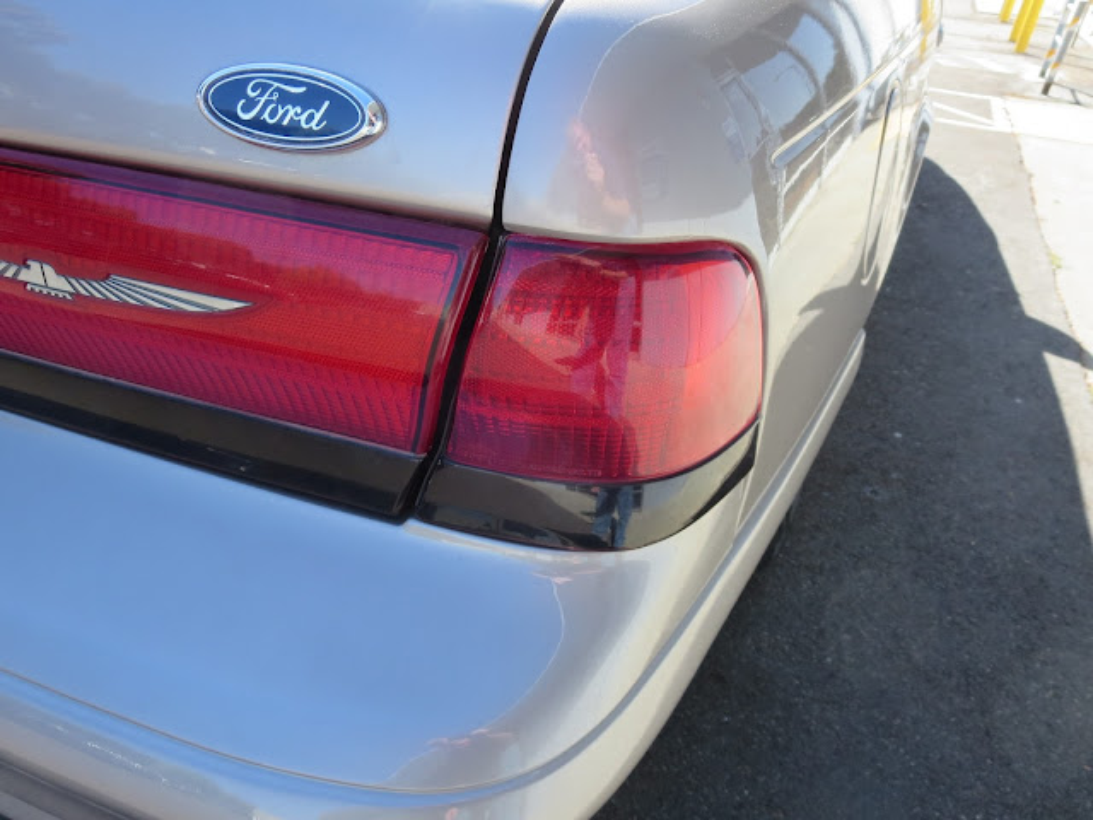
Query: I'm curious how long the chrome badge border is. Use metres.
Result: 0.116 meters
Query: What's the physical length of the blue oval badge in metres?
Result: 0.115 meters
